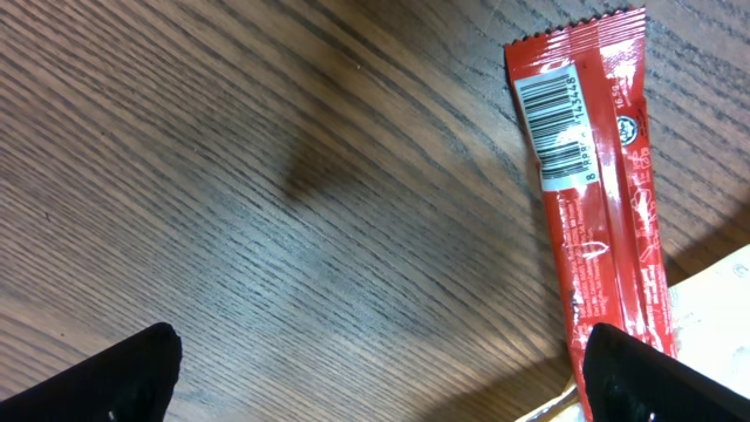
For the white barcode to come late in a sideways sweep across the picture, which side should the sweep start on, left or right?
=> left
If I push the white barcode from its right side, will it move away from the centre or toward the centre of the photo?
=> toward the centre
